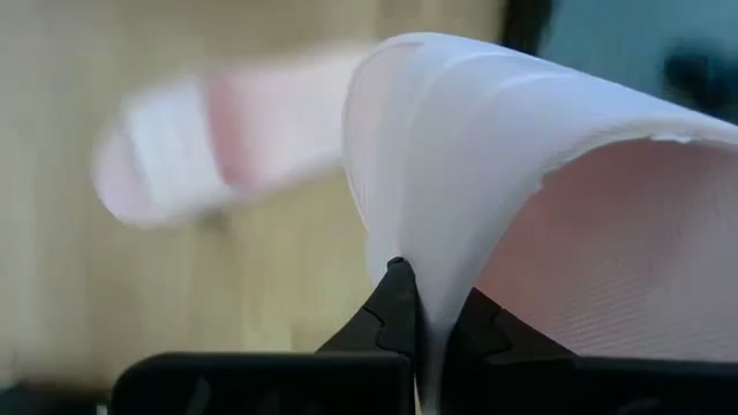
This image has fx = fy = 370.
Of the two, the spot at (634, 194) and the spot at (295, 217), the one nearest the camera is the spot at (634, 194).
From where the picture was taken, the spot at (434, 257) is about 0.085 m away.
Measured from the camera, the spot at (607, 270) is 0.121 m away.
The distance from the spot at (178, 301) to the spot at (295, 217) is 0.130 m.
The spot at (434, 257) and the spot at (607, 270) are 0.072 m apart.
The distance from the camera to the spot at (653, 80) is 0.298 m.
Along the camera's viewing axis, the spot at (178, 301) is 0.326 m out.
